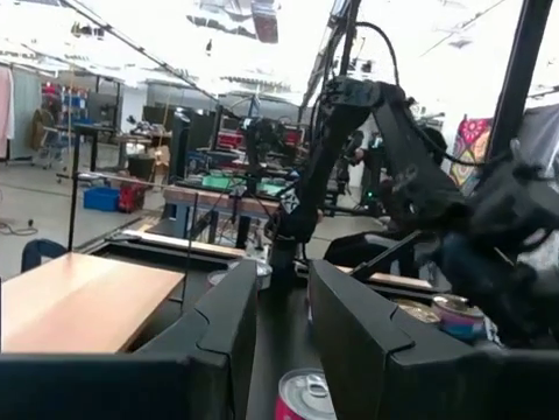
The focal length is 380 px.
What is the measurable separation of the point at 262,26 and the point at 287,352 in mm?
4132

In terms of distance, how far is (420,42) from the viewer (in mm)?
3905

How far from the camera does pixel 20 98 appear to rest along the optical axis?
3.929 m

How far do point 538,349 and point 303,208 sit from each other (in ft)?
1.399

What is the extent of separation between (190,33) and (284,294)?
4.052 metres

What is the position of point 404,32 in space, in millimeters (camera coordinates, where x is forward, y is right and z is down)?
(3839, 1232, -1761)

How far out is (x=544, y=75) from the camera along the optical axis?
3.481 m

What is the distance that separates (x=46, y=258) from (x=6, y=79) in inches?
163.66

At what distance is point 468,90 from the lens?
394.3cm

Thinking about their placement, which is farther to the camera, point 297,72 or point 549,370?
point 297,72

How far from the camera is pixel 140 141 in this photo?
3.999 meters

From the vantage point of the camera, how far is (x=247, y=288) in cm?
8.3

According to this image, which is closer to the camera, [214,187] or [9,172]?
[214,187]

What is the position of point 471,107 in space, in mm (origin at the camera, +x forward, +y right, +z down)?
(3947, 1924, -1028)

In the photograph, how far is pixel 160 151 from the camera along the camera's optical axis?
4.069 metres

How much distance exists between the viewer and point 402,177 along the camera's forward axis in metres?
0.472

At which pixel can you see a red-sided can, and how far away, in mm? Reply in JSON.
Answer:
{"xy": [303, 394], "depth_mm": 406}

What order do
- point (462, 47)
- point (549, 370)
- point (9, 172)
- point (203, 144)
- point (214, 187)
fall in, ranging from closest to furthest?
point (549, 370) < point (214, 187) < point (203, 144) < point (462, 47) < point (9, 172)
